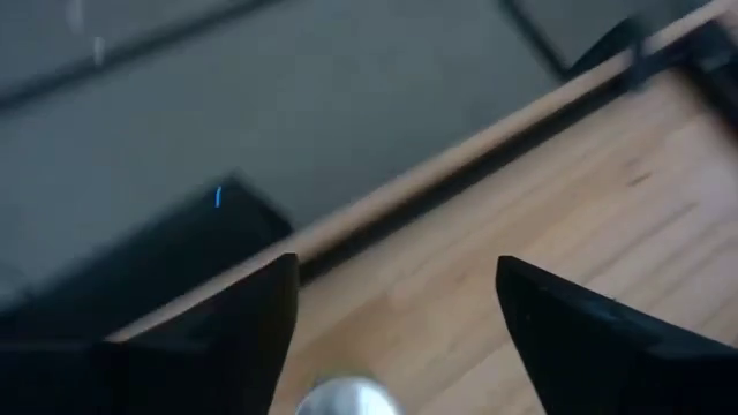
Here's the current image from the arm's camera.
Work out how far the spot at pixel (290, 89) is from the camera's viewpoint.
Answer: 123.5 cm
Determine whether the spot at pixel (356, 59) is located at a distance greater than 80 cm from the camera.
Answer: yes
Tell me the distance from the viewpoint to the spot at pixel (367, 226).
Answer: 32.6 cm
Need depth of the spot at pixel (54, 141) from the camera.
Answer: 111.7 cm
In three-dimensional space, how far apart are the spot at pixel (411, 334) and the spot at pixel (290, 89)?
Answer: 109.5 cm
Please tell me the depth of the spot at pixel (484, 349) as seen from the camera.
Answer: 31.7 cm
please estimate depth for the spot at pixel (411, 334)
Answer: 31.4 cm
